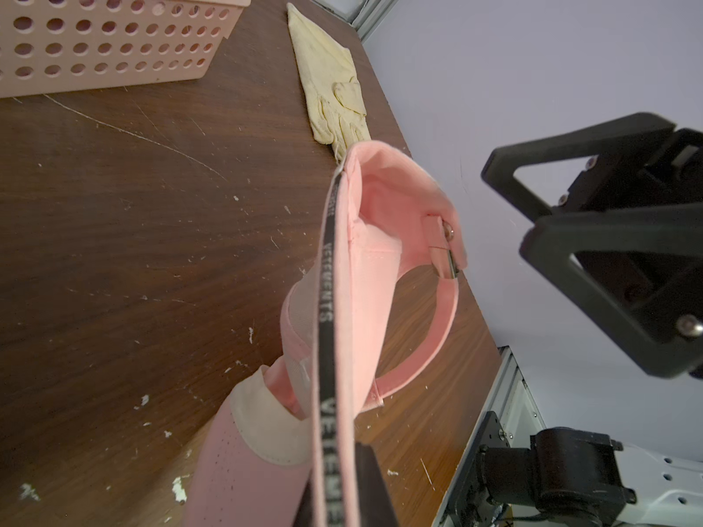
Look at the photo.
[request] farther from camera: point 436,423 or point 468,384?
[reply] That's point 468,384.
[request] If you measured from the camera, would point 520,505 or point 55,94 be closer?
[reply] The nearer one is point 55,94.
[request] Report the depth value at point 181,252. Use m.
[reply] Roughly 0.222 metres from the viewpoint.
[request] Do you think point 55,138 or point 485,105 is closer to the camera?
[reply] Point 55,138 is nearer.
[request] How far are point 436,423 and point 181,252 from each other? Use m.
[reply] About 0.347 metres.
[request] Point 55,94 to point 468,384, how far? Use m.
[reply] I'd say 0.555 metres.
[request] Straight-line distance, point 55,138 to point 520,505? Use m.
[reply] The distance is about 0.584 metres.
